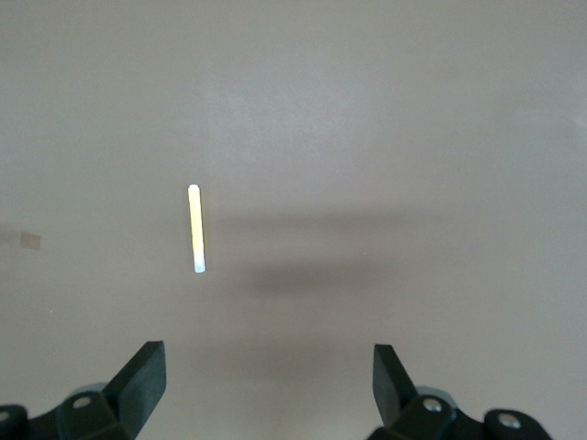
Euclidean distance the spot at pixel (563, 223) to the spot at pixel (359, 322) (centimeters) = 35
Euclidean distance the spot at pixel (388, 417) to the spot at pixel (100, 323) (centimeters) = 56
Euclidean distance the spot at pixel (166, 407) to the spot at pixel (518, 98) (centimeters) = 73
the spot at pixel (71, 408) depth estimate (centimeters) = 10
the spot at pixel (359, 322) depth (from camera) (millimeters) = 567
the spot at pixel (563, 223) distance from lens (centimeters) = 54
